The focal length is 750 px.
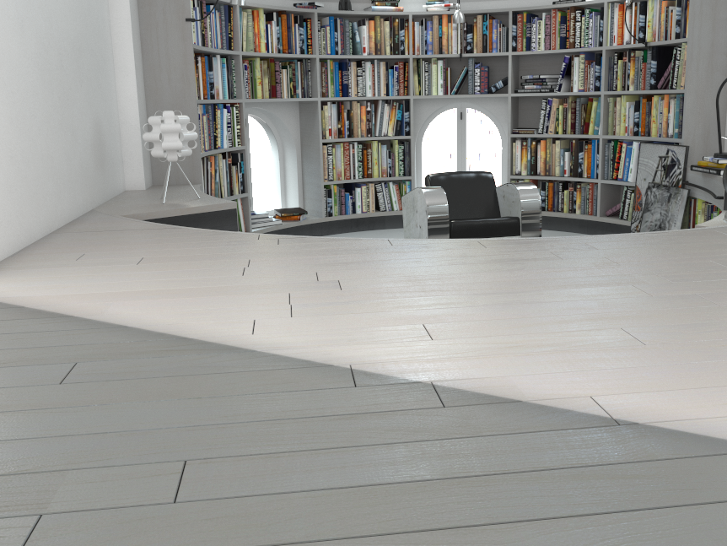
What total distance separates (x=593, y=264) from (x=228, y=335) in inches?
51.2

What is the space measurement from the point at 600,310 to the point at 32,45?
8.85 ft

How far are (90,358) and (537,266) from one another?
1455mm

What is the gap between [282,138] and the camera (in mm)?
7187

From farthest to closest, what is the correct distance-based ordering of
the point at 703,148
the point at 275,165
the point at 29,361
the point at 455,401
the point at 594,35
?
the point at 275,165
the point at 594,35
the point at 703,148
the point at 29,361
the point at 455,401

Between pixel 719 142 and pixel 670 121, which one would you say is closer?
pixel 719 142

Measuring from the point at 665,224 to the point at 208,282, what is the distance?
4416mm

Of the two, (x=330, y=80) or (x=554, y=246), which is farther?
(x=330, y=80)

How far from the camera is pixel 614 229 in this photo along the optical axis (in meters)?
6.55

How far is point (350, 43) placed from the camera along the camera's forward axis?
6.89 meters

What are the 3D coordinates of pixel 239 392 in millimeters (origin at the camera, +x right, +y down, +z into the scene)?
(-245, 237, 1501)

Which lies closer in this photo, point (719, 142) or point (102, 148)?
point (102, 148)

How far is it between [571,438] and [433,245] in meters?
1.69

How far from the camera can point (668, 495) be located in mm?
1068

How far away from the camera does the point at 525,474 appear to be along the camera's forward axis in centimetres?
114

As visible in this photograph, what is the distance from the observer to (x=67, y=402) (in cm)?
148

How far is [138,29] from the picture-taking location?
16.6 ft

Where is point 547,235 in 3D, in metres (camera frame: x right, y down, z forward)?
(1.68, -0.34, 6.77)

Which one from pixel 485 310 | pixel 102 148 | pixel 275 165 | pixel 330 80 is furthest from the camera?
pixel 275 165

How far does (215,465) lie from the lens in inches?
47.6

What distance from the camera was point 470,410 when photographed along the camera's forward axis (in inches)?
54.3

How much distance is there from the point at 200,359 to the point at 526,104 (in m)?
6.14

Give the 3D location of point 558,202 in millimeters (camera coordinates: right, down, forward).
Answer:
(1848, -670, 7002)
